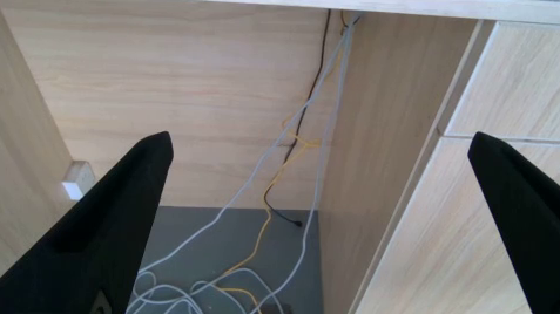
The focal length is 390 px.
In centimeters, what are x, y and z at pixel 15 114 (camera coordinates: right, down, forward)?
(-58.0, -9.4, 90.1)

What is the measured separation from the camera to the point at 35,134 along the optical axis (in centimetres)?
97.4

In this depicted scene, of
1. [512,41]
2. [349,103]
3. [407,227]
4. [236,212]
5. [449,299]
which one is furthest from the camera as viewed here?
[236,212]

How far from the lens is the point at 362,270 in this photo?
0.673 meters

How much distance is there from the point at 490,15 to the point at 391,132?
0.259 meters

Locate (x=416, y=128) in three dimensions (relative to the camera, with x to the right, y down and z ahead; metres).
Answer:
(0.159, -0.032, 0.454)

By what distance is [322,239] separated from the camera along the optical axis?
1159mm

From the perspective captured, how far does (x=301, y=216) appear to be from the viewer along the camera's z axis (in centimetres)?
125.4

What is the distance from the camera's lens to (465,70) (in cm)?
34.7

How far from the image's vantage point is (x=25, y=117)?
93.3 cm

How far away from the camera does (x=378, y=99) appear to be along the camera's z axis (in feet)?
2.038

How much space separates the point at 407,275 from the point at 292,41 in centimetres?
52.7

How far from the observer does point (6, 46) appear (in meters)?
0.862

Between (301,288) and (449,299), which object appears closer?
(449,299)

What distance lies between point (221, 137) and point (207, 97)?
0.428ft

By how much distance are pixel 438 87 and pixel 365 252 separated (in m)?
0.350

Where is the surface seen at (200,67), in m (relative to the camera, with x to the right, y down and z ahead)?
(-0.180, -0.203, 0.916)

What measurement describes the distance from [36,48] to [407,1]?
0.883 meters

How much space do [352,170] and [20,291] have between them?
74.2 cm

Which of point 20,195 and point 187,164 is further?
point 187,164

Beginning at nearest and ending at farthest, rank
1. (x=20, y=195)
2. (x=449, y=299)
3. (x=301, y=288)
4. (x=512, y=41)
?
(x=512, y=41) < (x=449, y=299) < (x=20, y=195) < (x=301, y=288)

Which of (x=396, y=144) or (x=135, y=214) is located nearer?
(x=135, y=214)

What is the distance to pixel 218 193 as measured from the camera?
48.48 inches
